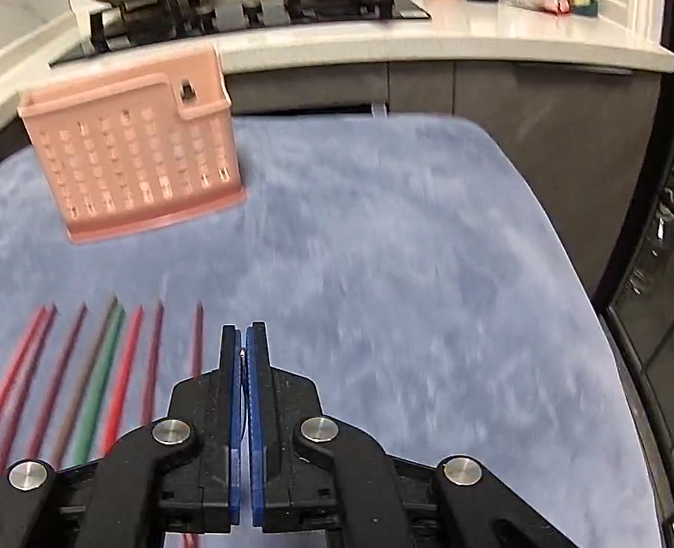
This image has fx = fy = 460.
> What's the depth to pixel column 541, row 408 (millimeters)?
273 mm.
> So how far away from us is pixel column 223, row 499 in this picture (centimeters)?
6.9 cm.
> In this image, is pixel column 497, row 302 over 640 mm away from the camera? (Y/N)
N.
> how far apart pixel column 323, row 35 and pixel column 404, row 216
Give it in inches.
17.0 in.
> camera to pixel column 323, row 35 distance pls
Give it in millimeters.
681 mm.
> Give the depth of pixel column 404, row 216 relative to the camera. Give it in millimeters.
417 mm.
